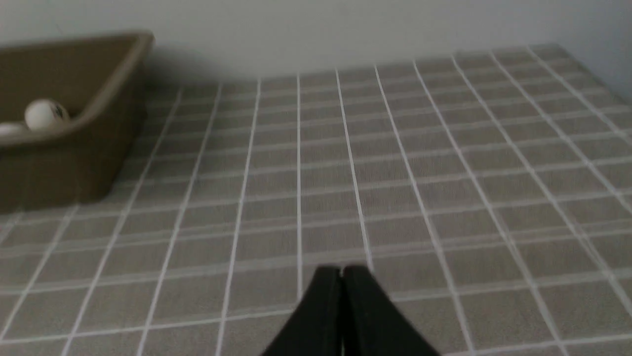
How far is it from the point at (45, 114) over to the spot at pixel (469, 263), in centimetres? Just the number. 42.4
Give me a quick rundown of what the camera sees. A flat surface with a grid of pale lines fills most of the view, with a plain wall behind it. An open brown container on the left has something whitish and rounded inside. The dark tips of the gripper show at the bottom edge.
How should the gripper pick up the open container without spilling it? Grip it by the rim and keep it level
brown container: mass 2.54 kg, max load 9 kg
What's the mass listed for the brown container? 2.54 kg
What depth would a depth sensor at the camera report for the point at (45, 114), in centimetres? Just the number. 45.1
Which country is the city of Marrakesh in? Marrakesh is in Morocco.
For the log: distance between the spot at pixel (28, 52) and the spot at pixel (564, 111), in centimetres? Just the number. 56.1
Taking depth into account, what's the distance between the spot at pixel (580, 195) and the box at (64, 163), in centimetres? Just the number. 40.5
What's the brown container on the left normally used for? Holding or storing things
